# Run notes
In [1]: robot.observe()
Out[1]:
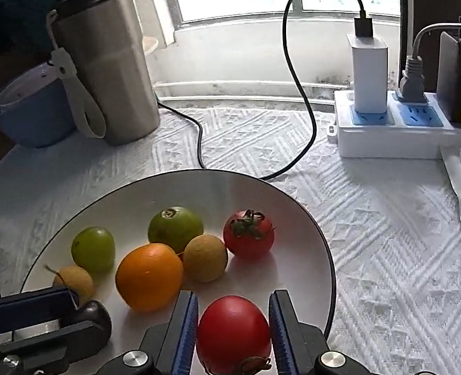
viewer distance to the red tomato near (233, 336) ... 0.101 m
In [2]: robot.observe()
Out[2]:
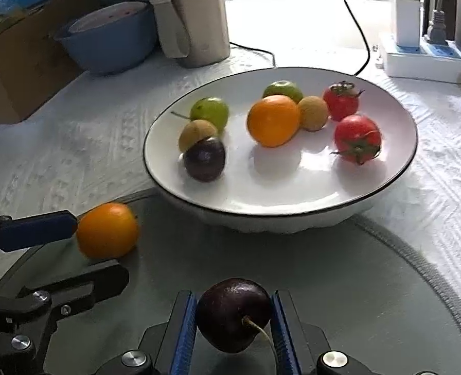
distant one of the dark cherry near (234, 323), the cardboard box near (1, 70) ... The cardboard box
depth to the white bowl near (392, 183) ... 0.138 m
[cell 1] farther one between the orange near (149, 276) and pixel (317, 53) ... Pixel (317, 53)
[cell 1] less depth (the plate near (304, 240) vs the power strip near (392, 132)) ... The plate
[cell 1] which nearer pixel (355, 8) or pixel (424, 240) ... Pixel (424, 240)
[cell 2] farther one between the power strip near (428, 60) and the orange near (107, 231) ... The power strip
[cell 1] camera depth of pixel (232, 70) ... 1.832 m
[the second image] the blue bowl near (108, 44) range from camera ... 0.364 m
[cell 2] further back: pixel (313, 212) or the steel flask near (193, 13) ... The steel flask near (193, 13)
